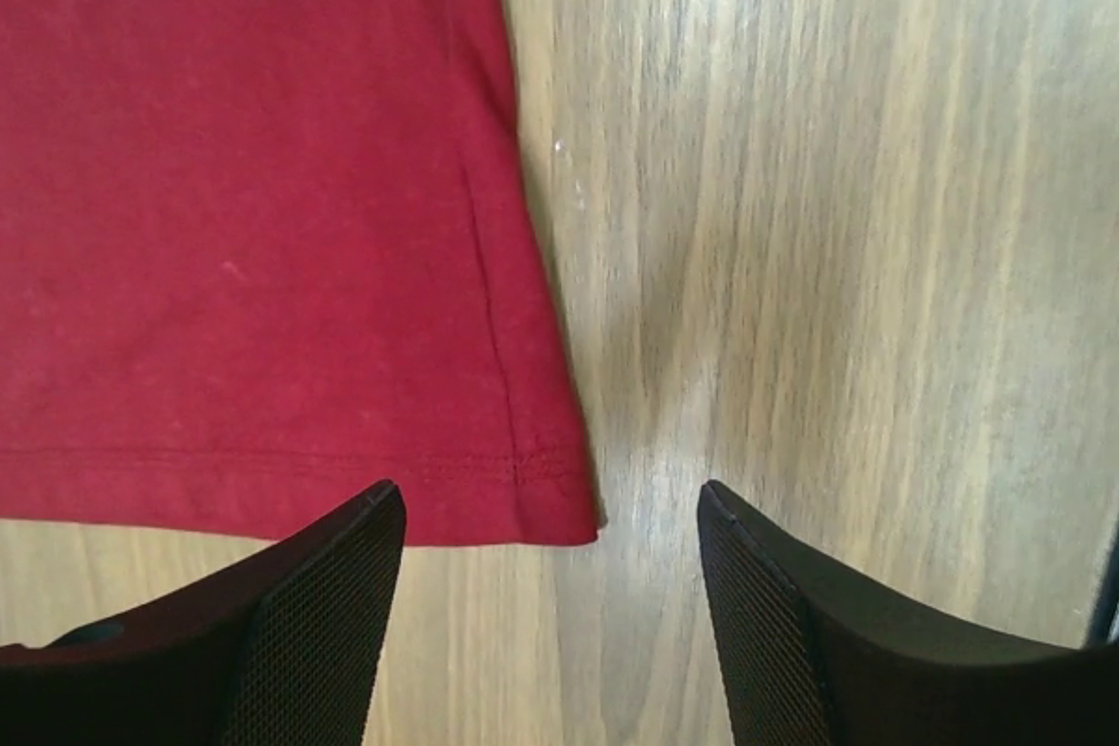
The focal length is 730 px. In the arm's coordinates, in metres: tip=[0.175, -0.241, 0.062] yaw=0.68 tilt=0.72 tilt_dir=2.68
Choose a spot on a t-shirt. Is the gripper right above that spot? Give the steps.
T-shirt: pixel (263, 297)
Where the gripper would land: (618, 434)
Offset right in the image: about -0.112 m
Offset up in the image: about 0.034 m
Image right, in the arm's axes = (cos(yaw), sin(yaw)) = (cos(0.68), sin(0.68)) = (0.778, 0.629)
Image up, in the arm's axes = (-sin(yaw), cos(yaw)) = (-0.629, 0.778)
Move = offset right * image right + offset up * image up = -0.112 * (0.778, 0.629) + 0.034 * (-0.629, 0.778) = (-0.109, -0.044) m
Goal = tip + move = (0.175, -0.241) + (-0.109, -0.044) = (0.066, -0.285) m
Distance to move = sqrt((-0.109)^2 + (-0.044)^2) = 0.118 m
Lined up (within 0.02 m)? 0.118 >= 0.02, so no
